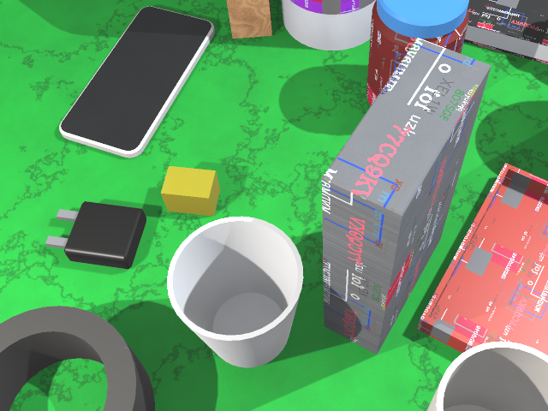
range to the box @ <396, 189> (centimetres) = 28.7
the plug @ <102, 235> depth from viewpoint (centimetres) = 47.0
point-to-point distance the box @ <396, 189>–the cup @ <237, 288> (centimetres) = 18.8
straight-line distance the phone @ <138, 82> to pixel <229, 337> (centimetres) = 27.2
